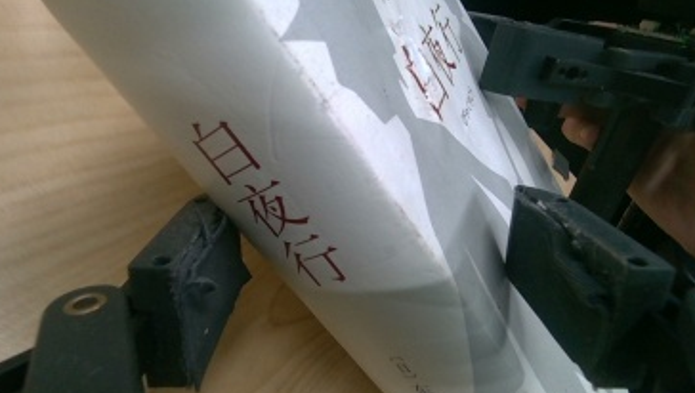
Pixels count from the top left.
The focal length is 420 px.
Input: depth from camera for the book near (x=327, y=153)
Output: 7.0 centimetres
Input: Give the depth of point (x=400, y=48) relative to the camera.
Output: 9.6 centimetres
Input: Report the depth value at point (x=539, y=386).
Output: 9.9 centimetres
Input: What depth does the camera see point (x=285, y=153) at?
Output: 7.0 centimetres
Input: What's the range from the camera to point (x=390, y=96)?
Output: 8.5 centimetres
